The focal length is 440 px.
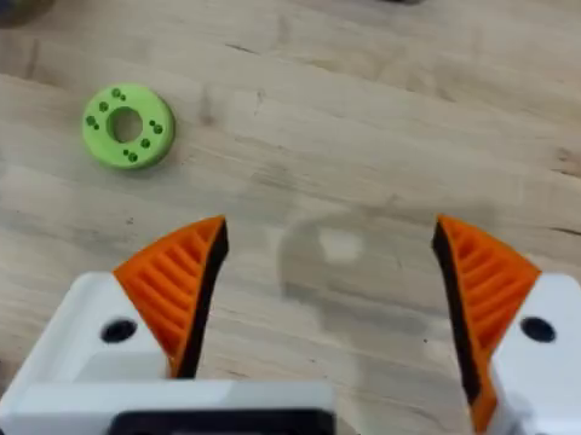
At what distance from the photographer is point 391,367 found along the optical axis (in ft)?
1.533

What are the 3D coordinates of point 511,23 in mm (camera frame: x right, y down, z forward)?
(240, -212, 464)

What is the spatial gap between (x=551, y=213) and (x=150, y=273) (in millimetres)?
439

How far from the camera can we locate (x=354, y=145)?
47.2 centimetres

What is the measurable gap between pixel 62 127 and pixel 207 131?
0.157 metres

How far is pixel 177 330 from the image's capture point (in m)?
0.157

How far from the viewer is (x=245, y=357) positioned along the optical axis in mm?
477

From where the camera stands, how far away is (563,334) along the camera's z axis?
137 mm

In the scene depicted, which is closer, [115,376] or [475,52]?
[115,376]

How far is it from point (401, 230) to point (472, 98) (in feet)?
0.533

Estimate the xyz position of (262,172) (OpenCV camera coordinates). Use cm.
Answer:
(-3.0, -4.9, 47.7)

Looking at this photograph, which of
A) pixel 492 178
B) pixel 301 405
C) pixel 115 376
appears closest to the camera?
pixel 301 405

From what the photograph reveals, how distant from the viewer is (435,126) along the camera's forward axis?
0.467 m

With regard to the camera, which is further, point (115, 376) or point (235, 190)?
point (235, 190)

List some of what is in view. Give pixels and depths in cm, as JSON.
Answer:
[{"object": "disc", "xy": [127, 125], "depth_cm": 48.4}]

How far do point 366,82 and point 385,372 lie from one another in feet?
1.024

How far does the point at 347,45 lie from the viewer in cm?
47.4

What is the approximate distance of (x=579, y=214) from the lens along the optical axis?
1.499 ft
